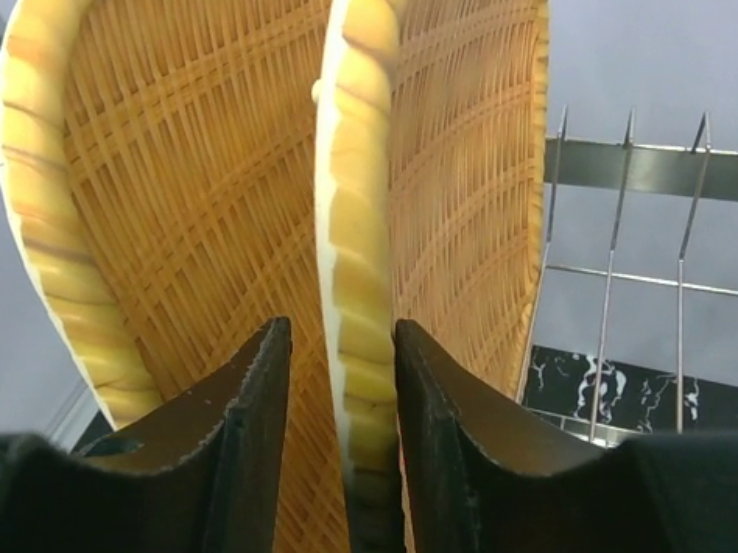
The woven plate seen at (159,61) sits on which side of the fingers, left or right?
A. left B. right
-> A
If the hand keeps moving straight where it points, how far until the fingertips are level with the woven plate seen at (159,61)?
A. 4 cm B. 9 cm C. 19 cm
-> A
